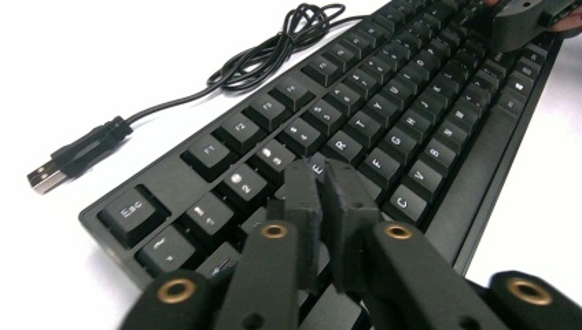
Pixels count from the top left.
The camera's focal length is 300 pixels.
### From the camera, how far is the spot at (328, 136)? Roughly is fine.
Roughly 15 centimeters from the viewpoint.

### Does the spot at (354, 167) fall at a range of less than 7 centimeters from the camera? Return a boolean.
False

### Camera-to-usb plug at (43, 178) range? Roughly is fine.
The depth is 13 centimeters.

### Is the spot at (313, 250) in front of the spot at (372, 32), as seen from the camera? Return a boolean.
True

